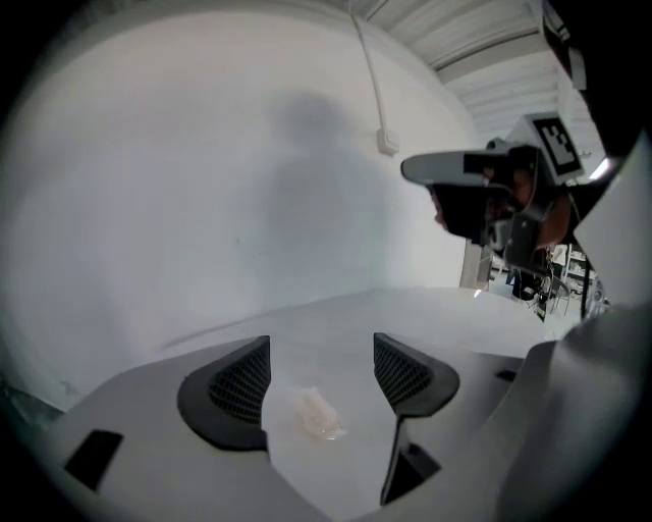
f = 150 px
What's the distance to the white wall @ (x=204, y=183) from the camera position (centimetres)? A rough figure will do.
28 centimeters.
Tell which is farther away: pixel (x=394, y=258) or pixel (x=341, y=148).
Pixel (x=394, y=258).
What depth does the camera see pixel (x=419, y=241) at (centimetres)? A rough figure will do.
64 centimeters.
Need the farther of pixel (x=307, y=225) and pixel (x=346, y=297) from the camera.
Pixel (x=346, y=297).
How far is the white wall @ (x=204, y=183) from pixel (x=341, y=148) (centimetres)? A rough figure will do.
39 centimeters.
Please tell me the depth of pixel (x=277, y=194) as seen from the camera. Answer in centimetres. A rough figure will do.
37 centimeters.
